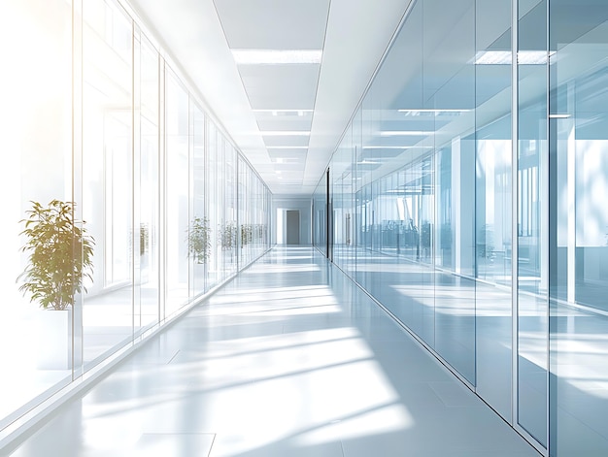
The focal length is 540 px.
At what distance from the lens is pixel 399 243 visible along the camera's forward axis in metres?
7.35

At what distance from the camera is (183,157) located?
9297mm

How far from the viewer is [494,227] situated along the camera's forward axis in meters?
3.88

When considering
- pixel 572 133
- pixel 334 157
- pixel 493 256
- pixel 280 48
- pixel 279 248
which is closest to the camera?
pixel 572 133

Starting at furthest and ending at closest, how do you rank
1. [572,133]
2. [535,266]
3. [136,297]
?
[136,297] → [535,266] → [572,133]

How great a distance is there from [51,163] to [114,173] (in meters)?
4.36

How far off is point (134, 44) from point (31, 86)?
5.53 ft

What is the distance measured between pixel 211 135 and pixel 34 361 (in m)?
8.11

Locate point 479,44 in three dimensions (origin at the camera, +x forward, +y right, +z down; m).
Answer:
(4.18, 1.36, -1.43)

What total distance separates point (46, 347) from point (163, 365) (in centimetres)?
109

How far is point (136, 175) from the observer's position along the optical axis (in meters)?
7.20

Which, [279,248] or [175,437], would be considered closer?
[175,437]

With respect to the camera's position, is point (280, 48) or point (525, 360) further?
point (280, 48)

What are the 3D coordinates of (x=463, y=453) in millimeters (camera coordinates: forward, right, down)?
(3076, 912, 1286)

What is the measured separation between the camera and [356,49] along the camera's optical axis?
327 inches

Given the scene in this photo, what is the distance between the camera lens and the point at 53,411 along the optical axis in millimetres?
3867

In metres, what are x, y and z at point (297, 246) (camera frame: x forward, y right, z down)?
(39.66, -0.46, 1.36)

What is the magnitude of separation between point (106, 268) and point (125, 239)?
32.1 inches

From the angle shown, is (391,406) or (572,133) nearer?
(572,133)

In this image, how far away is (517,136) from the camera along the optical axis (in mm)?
3453

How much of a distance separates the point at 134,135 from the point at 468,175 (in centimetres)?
393

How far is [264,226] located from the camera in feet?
99.8

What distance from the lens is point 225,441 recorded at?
328 centimetres
